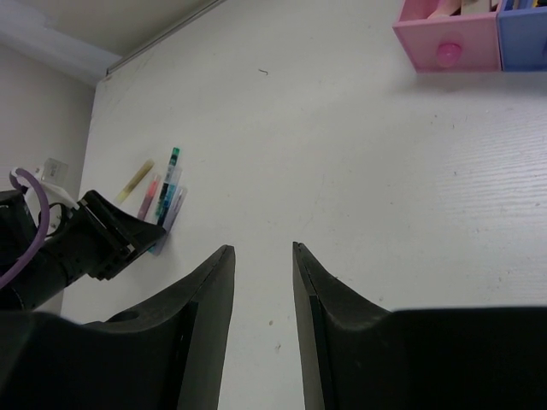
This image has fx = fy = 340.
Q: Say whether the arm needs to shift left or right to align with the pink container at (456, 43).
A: Right
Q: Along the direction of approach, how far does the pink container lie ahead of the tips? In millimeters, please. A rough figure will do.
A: About 192 mm
